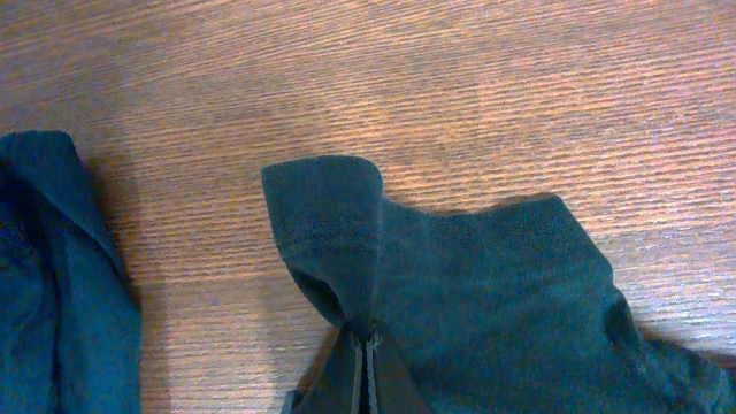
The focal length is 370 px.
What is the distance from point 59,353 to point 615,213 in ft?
0.69

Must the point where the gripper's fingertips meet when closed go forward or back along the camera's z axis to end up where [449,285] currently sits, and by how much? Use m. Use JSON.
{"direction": "forward", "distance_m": 0.041}

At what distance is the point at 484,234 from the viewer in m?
0.14

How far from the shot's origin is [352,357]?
73mm

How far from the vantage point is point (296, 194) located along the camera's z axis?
0.480 feet

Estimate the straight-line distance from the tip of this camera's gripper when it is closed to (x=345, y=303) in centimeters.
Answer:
4.0

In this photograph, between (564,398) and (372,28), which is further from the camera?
(372,28)

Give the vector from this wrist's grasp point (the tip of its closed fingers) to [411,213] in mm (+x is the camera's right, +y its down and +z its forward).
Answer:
(17, -32, 45)

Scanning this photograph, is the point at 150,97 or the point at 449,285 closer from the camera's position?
the point at 449,285

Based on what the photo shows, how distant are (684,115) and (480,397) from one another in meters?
0.12

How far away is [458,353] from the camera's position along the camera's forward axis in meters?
0.13

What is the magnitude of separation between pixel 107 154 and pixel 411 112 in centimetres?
13.3

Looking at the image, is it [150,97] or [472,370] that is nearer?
[472,370]

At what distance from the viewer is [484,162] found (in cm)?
13.9

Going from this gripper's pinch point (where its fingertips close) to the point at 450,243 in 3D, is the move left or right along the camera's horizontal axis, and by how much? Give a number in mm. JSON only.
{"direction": "right", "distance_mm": 31}

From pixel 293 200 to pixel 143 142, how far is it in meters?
0.07

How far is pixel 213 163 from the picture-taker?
15.5cm

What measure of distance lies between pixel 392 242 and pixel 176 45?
12.6 centimetres

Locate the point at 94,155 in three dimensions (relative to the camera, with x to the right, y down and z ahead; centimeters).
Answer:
(-12.1, -2.3, 16.4)

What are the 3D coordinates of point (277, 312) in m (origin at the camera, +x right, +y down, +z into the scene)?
(-0.036, 0.041, 0.147)

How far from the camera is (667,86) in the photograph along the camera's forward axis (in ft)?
0.43

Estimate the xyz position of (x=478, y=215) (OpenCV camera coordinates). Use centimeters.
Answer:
(4.1, 0.3, 13.7)

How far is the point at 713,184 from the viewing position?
0.416ft

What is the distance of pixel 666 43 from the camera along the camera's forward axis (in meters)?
0.13

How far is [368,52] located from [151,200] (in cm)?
11.0
